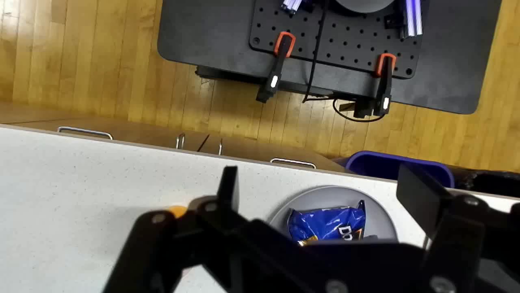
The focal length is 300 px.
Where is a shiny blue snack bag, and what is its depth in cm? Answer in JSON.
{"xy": [334, 223], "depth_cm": 51.4}
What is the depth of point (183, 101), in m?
1.34
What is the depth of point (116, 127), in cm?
90.9
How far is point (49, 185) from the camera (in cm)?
48.7
